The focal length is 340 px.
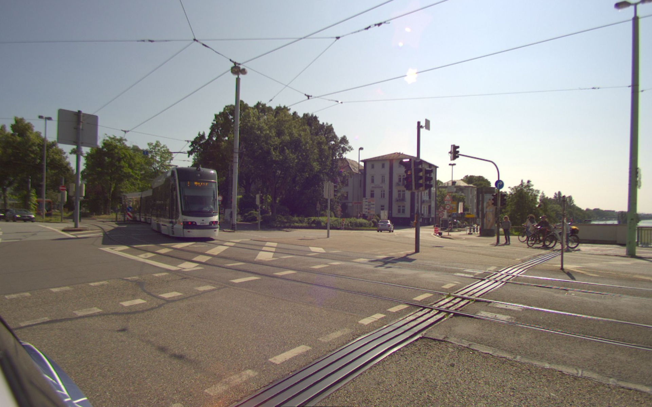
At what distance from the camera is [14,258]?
1088 centimetres

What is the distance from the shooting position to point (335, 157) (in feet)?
187

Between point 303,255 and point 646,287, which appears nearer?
point 646,287

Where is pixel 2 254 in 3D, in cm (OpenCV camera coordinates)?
(-1132, 182, 1207)

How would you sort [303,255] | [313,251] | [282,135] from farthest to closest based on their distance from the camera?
[282,135], [313,251], [303,255]

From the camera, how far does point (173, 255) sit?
1152 centimetres

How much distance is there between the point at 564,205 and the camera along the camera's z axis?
884 cm

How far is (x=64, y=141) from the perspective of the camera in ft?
76.6

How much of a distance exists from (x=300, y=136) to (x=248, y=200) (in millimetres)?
19110

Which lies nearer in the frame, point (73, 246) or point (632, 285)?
point (632, 285)

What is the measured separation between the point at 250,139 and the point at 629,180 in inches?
1195

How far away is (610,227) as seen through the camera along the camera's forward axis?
1929 cm

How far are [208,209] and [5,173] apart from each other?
146 feet

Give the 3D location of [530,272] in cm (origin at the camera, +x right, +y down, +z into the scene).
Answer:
(525, 170, 847)

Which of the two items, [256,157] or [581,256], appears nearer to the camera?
[581,256]

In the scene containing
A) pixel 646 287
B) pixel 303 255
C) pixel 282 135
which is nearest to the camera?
pixel 646 287

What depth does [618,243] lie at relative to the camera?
61.9ft

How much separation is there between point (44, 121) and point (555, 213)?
67001mm

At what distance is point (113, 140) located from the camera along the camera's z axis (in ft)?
218

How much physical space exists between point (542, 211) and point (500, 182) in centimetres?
3130

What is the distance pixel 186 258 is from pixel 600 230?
74.0ft

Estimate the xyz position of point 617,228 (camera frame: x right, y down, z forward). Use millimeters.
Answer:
(16649, 1395, 19000)

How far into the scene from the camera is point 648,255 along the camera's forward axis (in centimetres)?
1440
